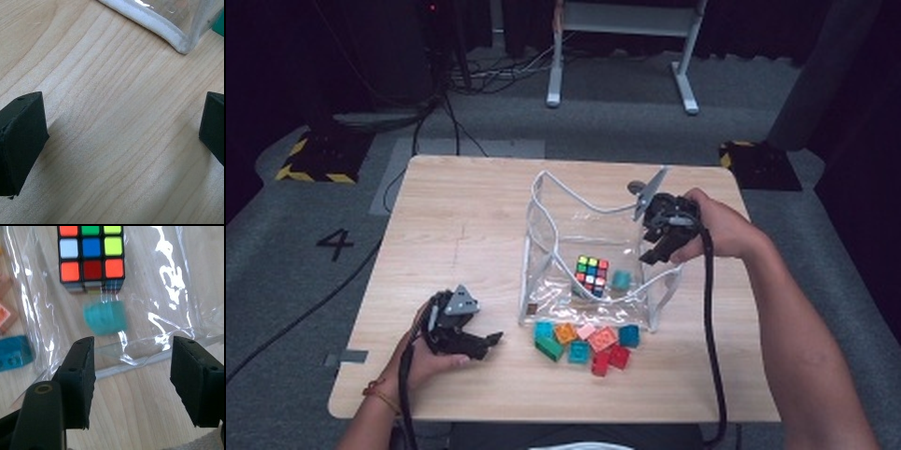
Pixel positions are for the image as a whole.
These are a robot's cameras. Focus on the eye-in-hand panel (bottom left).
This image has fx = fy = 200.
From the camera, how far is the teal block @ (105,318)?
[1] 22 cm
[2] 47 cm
[1] 22 cm
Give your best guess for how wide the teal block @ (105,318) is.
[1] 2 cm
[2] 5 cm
[2] 5 cm
